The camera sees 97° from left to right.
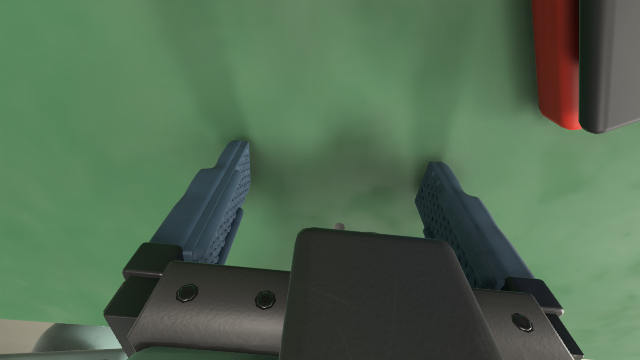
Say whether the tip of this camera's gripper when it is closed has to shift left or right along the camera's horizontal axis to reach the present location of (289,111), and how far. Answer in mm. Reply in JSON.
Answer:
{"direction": "left", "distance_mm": 24}

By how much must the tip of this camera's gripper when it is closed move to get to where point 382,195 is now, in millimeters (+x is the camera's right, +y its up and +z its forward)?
(28, -13, 13)

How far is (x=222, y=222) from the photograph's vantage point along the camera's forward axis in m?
0.12

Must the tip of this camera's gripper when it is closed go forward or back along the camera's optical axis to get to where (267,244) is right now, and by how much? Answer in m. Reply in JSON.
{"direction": "forward", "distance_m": 0.041}

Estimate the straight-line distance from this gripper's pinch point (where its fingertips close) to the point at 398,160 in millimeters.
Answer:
35

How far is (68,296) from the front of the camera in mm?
244

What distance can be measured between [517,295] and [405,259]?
0.04 metres

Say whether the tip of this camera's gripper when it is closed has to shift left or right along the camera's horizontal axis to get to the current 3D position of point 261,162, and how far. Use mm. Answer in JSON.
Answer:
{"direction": "left", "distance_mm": 42}

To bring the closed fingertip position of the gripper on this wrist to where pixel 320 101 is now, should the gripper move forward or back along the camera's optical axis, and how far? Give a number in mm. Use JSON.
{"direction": "back", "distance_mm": 18}

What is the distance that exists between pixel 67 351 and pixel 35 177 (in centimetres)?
45.7

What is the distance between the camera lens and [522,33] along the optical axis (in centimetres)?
12.0

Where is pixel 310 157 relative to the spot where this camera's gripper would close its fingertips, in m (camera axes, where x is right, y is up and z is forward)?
(-0.014, 0.008, 0.000)

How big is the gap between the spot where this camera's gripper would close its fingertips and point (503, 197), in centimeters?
10.1

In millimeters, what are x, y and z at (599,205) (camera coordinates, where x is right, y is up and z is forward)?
(167, -15, 170)

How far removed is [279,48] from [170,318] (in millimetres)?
111

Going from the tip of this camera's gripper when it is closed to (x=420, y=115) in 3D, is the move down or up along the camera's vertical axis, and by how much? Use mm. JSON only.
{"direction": "up", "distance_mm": 28}

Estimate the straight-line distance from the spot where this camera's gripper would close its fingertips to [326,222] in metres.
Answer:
0.04

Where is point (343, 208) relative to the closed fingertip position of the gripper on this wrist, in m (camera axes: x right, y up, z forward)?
(0.005, -0.022, 0.020)

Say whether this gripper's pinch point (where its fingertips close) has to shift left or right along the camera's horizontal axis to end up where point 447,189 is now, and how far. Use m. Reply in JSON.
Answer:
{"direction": "right", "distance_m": 0.049}

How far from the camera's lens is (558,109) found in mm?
119
